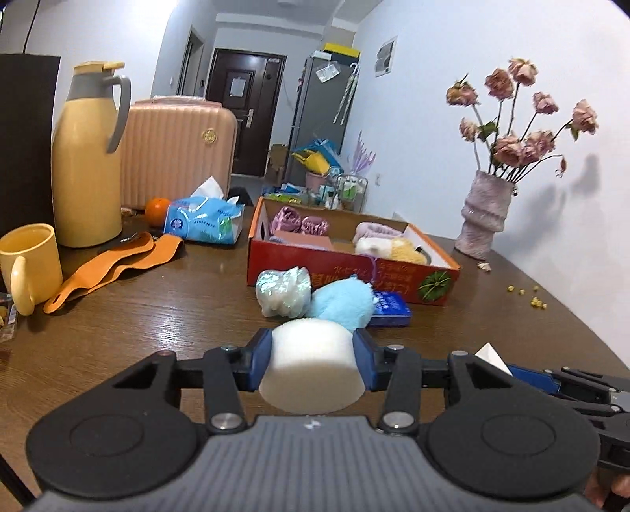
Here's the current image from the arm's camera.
Query: What's the range from the camera to the surface at x=306, y=250, in centimetres? A rough figure will do.
Result: Approximately 38cm.
Query: How far from the camera would you say the surface at x=109, y=256 is, in centimetres? A rough figure will do.
Result: Approximately 36cm.
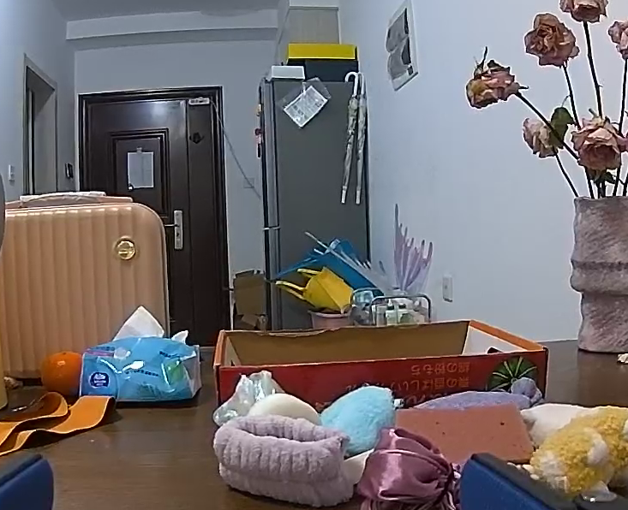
Query: What's the range from the camera to the surface at x=273, y=245, in centimetres? A rough figure will do.
Result: Approximately 341cm.
Query: How far from the camera would you say the surface at x=361, y=289 is, in centimetres? A rough figure will do.
Result: Approximately 285cm.
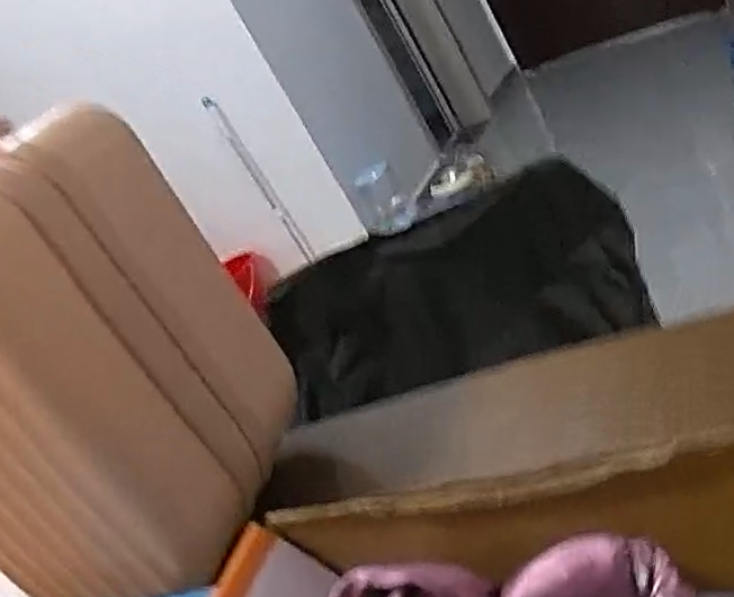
Query: What's the range from the camera to the surface at x=696, y=165, in centimetres? A rough figure will do.
Result: Approximately 237cm.
Query: How far from the camera would you say the surface at x=28, y=418 is, in centimetres? A rough figure will do.
Result: Approximately 33cm.
